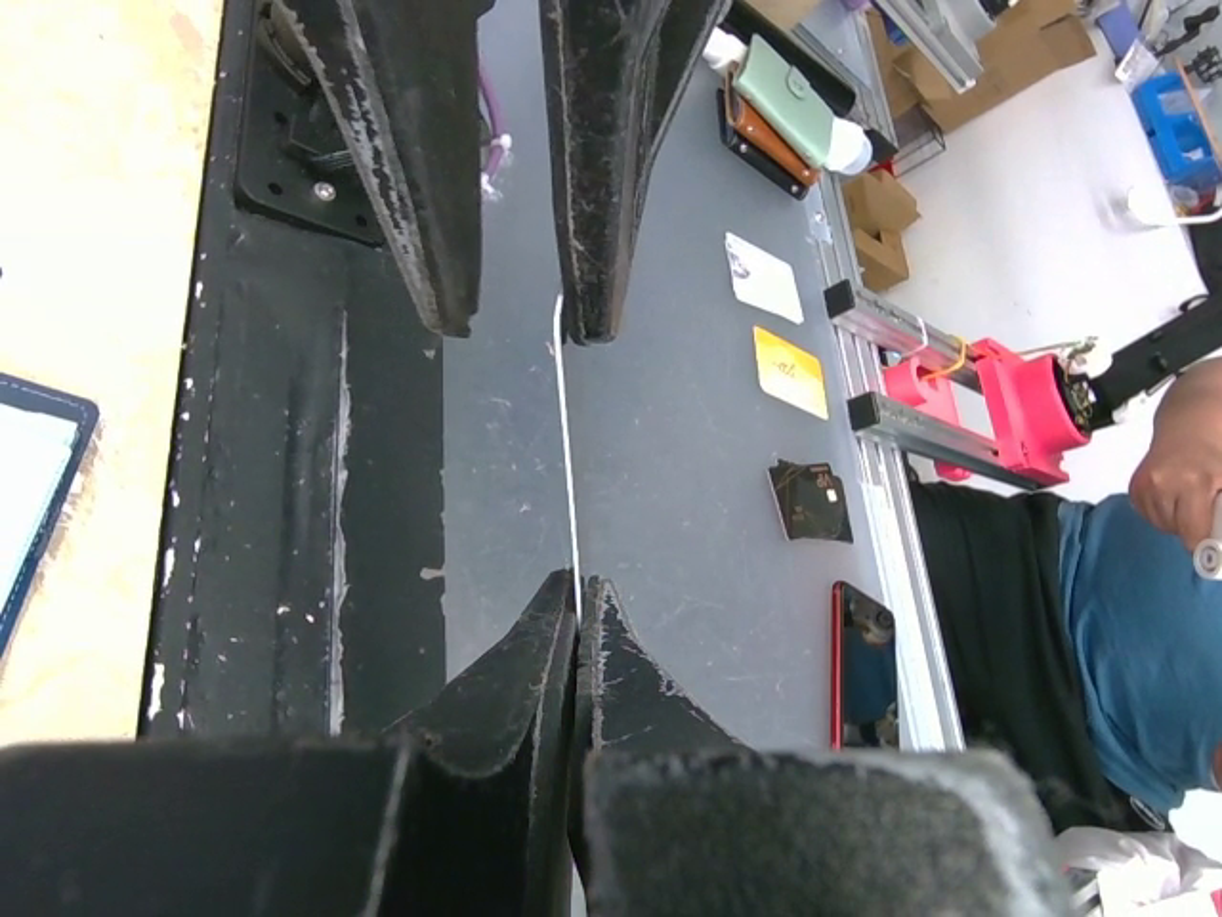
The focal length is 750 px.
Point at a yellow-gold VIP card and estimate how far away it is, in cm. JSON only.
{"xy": [791, 373], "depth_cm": 59.9}
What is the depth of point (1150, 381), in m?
0.768
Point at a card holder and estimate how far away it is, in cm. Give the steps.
Pixel: (770, 81)
Opposite edges: (746, 59), (830, 145)
Span in pixels = √((830 - 746)² + (145 - 59)²) = 120 px
Physical span ≈ 10.7 cm
Distance = focal length × physical span / span in pixels = 750 × 10.7 / 120 = 66.9 cm
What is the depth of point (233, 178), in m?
0.327
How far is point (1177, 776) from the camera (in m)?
0.851
